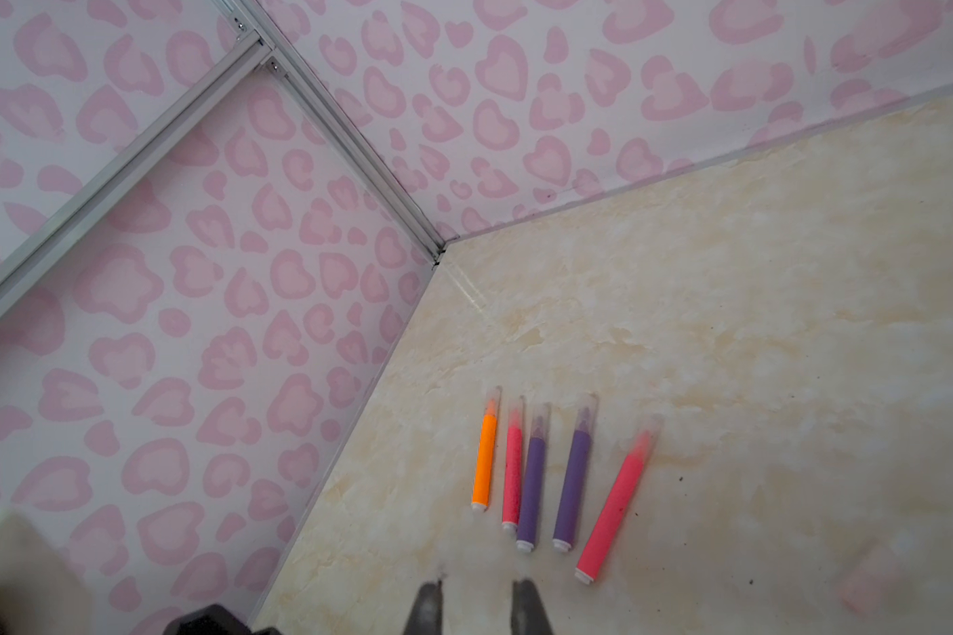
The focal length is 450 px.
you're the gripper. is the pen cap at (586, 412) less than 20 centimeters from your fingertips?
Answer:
Nope
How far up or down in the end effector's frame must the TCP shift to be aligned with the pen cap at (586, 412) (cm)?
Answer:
15.2 centimeters down
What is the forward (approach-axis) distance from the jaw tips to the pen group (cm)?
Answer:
Approximately 27.3 centimeters
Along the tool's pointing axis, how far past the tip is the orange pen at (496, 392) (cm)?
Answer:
Approximately 38.4 centimeters
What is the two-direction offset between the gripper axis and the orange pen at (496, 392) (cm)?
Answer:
3.3 centimeters right; 18.7 centimeters down
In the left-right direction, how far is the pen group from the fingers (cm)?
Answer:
5.3 centimeters right
